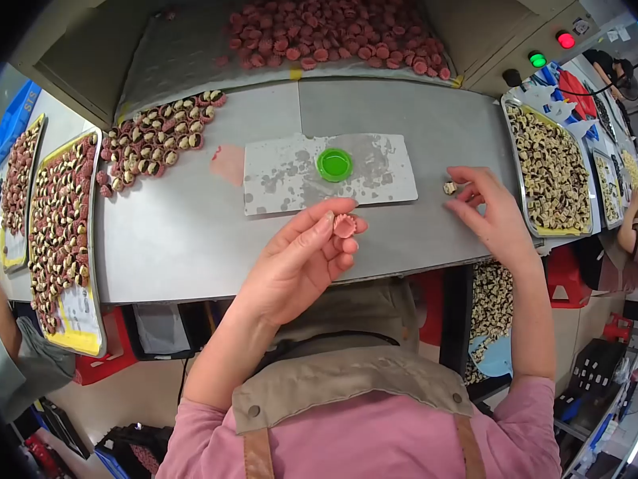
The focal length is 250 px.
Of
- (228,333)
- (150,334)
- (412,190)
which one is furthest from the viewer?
(150,334)

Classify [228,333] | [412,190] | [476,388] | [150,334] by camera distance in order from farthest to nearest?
[150,334] → [476,388] → [412,190] → [228,333]

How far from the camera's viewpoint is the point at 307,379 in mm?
201

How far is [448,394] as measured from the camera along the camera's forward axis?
0.180 meters

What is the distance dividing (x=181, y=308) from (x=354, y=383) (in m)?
0.638

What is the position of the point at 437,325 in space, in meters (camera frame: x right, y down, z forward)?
(0.351, 0.256, 0.641)

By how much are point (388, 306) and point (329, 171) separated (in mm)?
262

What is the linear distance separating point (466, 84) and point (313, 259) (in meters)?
0.371

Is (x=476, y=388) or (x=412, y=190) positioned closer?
(x=412, y=190)

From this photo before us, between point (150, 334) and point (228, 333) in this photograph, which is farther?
point (150, 334)

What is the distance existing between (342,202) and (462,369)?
1.960ft

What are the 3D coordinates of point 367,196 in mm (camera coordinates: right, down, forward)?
(53, -47, 263)

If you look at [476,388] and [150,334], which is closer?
[476,388]

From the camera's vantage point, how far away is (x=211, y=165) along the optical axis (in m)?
0.266

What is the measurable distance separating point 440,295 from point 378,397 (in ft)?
1.717

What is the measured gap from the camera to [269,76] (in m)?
0.263

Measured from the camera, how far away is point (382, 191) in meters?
0.264

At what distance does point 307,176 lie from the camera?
10.25 inches

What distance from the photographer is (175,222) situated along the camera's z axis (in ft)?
0.843

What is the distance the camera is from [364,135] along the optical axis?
0.269 metres

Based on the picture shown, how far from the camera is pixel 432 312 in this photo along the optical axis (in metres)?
0.670

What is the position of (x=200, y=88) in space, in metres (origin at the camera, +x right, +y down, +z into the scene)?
(-0.160, -0.199, 0.252)

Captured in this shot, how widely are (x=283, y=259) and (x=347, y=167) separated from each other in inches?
4.92
